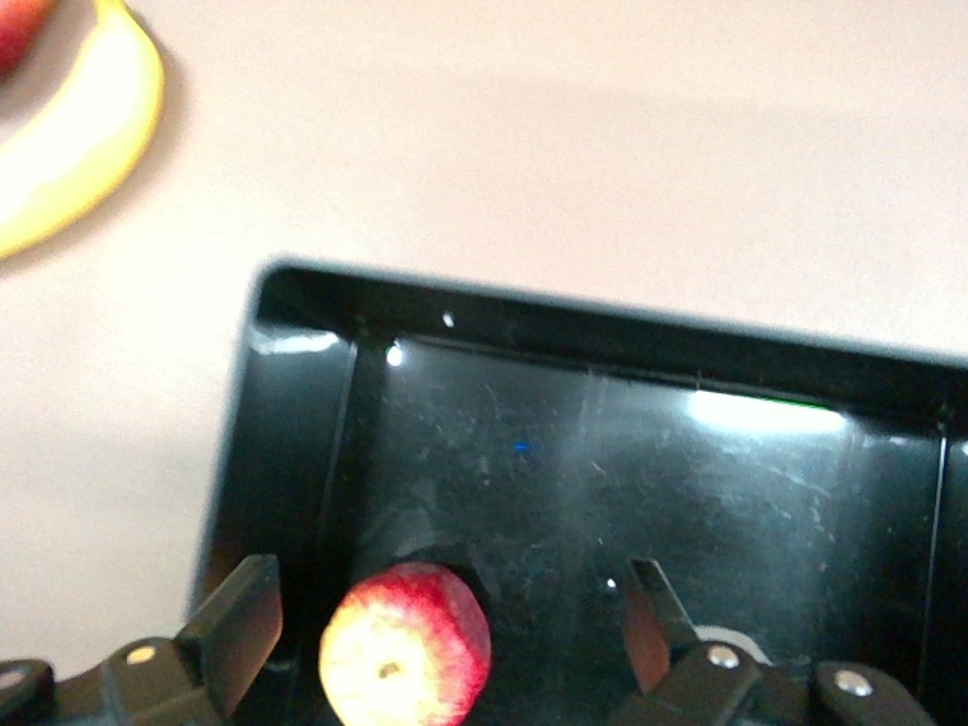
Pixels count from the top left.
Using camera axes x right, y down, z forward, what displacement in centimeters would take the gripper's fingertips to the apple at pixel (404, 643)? (-2.2, 4.3, 6.0)
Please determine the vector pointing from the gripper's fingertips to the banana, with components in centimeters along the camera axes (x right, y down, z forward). (-20.9, -18.9, 15.3)
